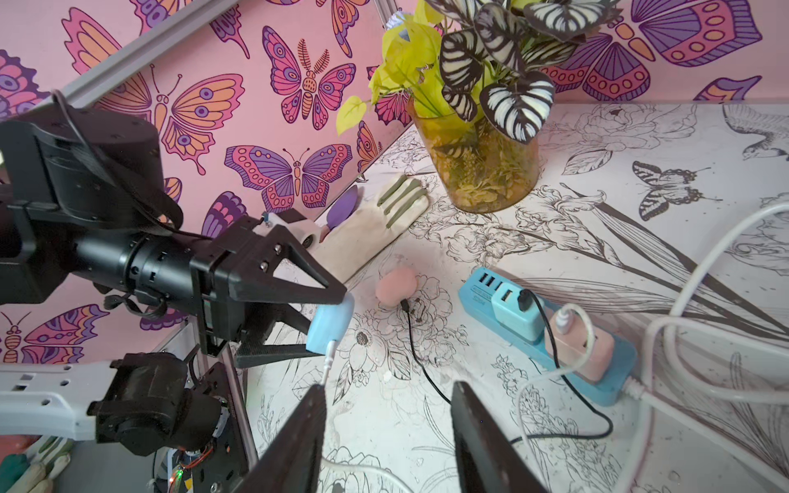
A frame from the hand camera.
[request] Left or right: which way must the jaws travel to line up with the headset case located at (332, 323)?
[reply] Left, that's it.
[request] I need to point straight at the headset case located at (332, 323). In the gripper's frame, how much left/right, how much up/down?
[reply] You'd move 0.045 m to the left and 0.064 m down.
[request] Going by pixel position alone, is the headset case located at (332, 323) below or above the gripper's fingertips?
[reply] In the image, the headset case located at (332, 323) is above the gripper's fingertips.
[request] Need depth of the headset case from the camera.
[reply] That's 0.218 m.
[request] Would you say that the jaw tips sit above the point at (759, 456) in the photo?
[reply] Yes.
